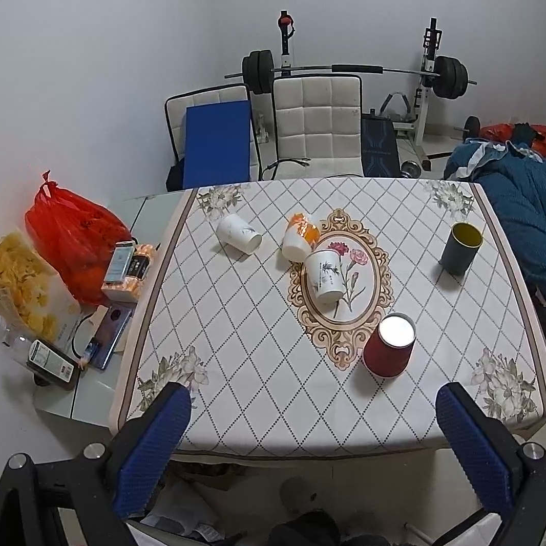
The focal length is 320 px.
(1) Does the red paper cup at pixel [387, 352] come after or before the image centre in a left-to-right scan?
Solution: after
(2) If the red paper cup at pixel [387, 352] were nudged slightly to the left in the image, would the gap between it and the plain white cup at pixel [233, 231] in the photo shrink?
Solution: yes
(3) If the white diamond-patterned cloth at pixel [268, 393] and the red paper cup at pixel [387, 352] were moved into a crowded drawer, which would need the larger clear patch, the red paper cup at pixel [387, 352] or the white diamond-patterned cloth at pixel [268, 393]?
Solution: the white diamond-patterned cloth
